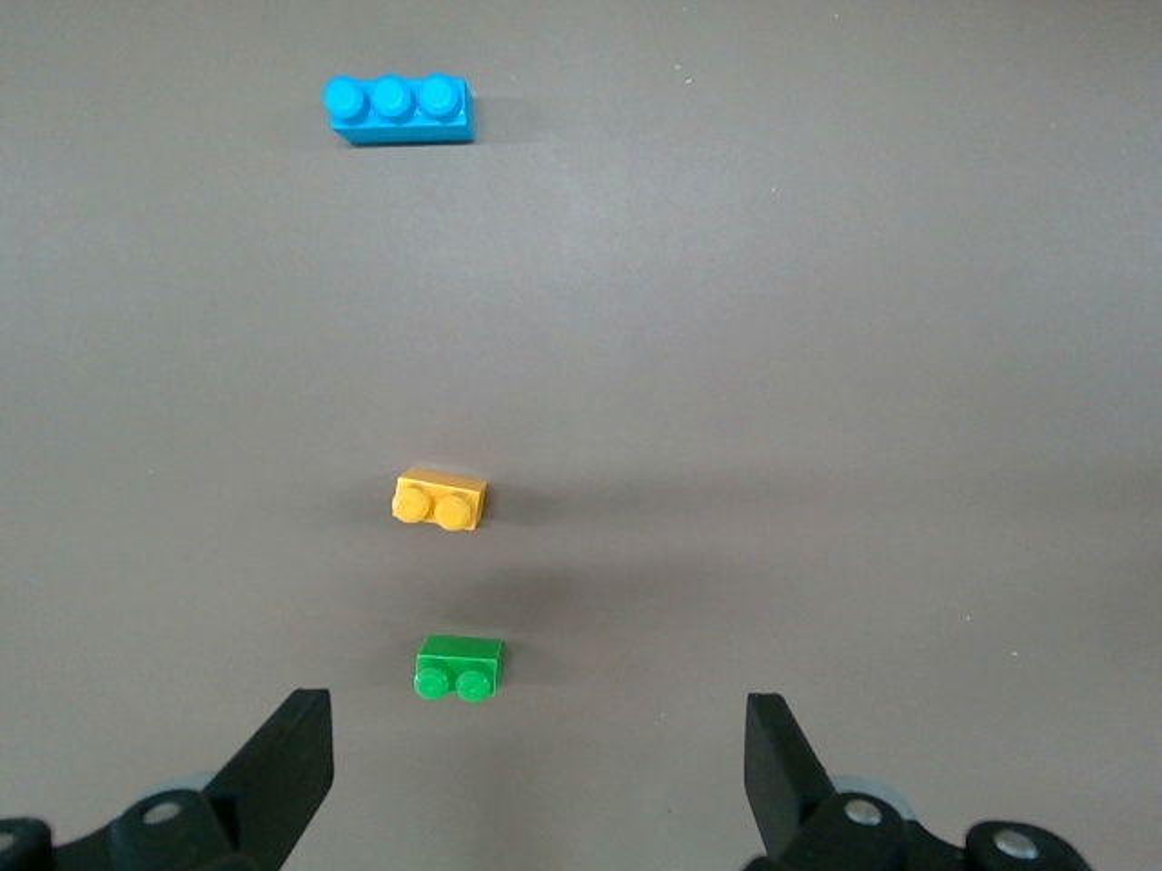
Input: Would rotating the camera to the left push the blue brick @ (x=398, y=106) further from the centre of view?
Output: No
Input: To slide the blue brick @ (x=398, y=106) away from the centre of the photo, which side of it should you push on, left or right?
Output: Right
